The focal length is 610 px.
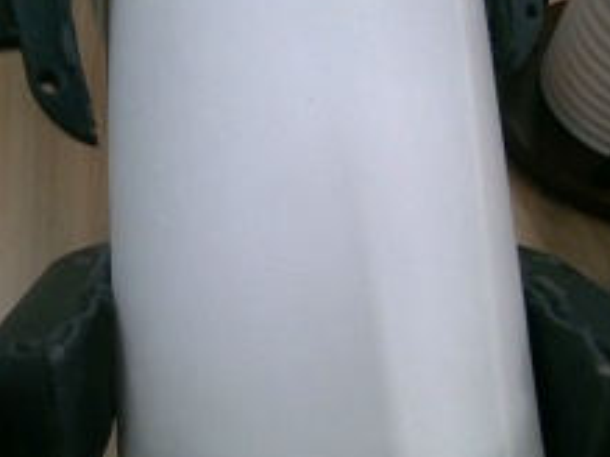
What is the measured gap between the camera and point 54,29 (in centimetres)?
10.0

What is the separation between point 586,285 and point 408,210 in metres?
0.031

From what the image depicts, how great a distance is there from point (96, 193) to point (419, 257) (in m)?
0.177

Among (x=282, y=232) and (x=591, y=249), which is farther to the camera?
(x=591, y=249)

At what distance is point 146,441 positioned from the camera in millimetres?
71

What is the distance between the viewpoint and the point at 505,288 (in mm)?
76

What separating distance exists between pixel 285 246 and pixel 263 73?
2.1cm

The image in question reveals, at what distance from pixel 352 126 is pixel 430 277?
0.020m

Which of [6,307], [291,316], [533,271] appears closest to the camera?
[291,316]

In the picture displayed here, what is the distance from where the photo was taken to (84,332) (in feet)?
0.226

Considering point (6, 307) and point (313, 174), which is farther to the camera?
point (6, 307)

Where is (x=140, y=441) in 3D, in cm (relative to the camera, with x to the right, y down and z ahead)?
(-2.0, 2.6, 7.2)

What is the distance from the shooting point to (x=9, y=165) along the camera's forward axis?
229 millimetres

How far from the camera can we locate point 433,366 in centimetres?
6.9

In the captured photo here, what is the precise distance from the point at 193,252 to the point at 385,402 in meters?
0.028

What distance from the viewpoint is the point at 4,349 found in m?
0.062

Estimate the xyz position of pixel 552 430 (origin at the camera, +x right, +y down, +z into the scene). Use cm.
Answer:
(3.1, 2.5, 7.7)

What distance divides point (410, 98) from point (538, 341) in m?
0.035

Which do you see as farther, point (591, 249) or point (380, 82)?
point (591, 249)

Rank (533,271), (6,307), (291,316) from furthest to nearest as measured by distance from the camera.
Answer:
(6,307)
(533,271)
(291,316)

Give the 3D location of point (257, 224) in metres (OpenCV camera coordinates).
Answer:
(-0.006, 0.000, 0.070)

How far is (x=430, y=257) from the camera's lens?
0.234ft

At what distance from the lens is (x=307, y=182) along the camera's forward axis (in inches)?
2.79
